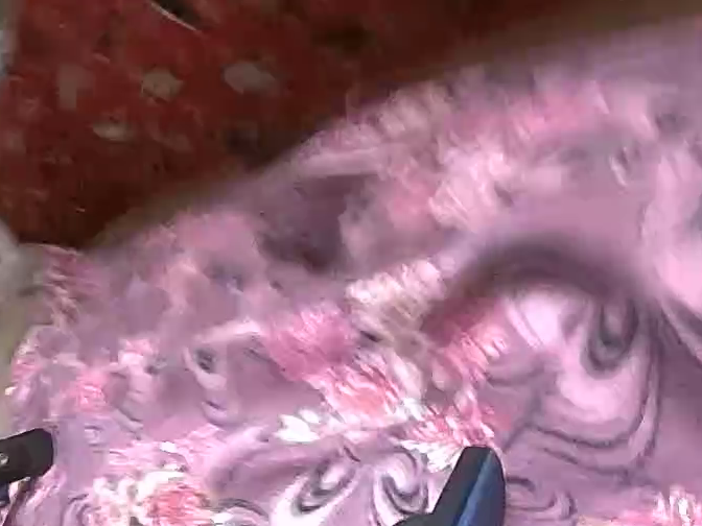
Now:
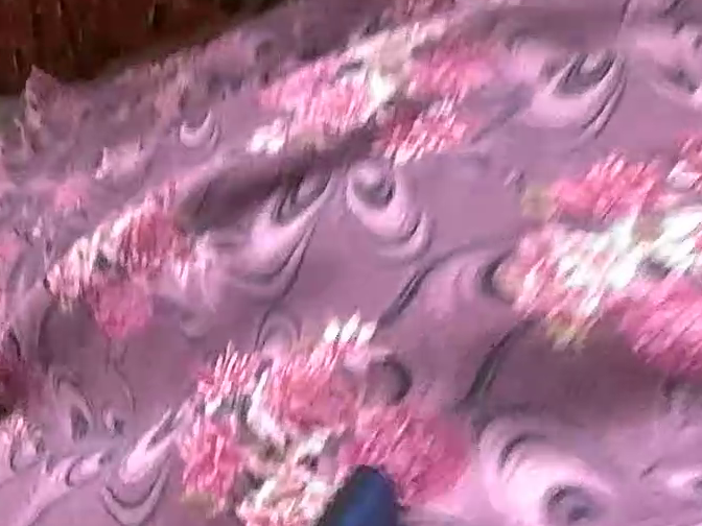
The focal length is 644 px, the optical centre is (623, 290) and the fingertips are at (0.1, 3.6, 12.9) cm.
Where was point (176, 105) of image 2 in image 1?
[185, 297]
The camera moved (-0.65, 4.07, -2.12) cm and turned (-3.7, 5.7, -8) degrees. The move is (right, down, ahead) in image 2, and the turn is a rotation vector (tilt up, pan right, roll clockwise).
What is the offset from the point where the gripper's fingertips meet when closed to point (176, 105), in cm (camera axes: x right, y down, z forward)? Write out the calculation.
In image 1: (185, 297)
Lens distortion: too large to triangulate
Depth by eye ≈ 21.2 cm
Right of the camera ≈ -18.7 cm
Down from the camera ≈ -7.7 cm
From the fingertips = (right, down, depth) − fingertips = (-18.7, -7.7, 21.2) − (0.1, 3.6, 12.9) = (-18.8, -11.3, 8.3) cm
Would the fingertips close on that exact spot? no
